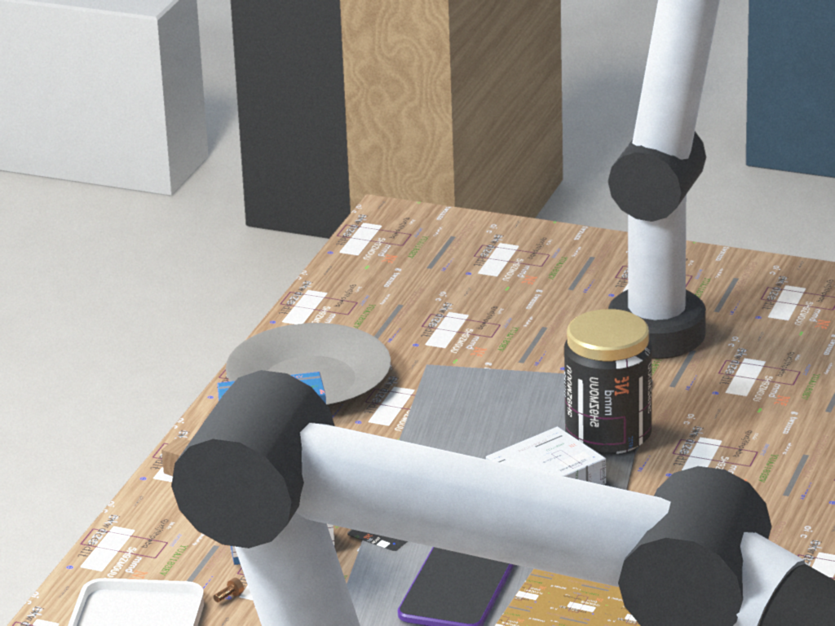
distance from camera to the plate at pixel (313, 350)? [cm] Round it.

312cm

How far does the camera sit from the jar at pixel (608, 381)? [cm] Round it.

290cm

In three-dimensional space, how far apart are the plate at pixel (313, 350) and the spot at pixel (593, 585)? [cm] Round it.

51cm

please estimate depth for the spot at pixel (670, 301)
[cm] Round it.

309cm

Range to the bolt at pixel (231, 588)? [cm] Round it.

276cm

